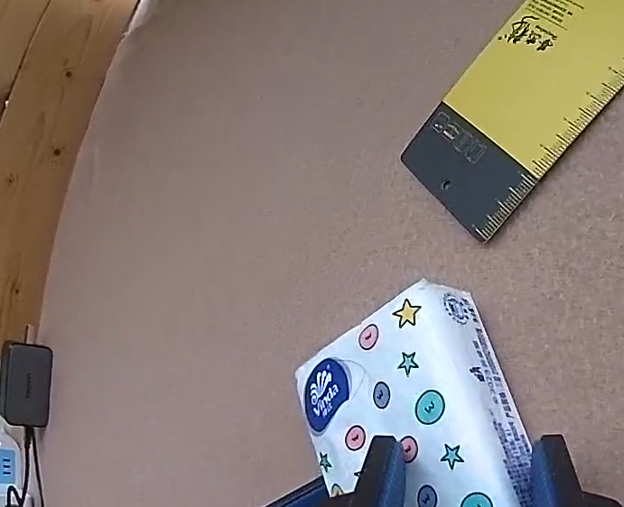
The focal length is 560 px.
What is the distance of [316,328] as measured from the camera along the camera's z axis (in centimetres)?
19.2

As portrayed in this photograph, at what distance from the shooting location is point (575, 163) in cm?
13.4

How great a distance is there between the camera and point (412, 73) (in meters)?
0.19

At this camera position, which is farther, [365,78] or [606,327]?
[365,78]

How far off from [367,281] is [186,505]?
142mm

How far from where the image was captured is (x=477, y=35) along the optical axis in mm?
171

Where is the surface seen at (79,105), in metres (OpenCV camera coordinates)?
(-0.235, -0.145, 0.501)

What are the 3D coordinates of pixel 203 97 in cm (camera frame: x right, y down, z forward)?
(-6.6, -8.9, 31.3)

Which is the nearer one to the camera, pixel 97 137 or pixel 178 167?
pixel 178 167

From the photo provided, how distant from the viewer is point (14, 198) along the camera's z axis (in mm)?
470

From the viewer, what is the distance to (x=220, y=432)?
0.22m

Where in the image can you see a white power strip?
(3,484)

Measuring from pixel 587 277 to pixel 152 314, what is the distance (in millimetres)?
230

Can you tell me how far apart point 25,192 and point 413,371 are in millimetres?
468

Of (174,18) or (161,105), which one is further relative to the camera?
(174,18)

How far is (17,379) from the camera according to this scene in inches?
16.10

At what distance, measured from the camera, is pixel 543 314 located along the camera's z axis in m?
0.13

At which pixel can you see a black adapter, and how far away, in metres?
(27, 382), 0.414 metres

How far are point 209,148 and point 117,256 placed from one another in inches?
4.33
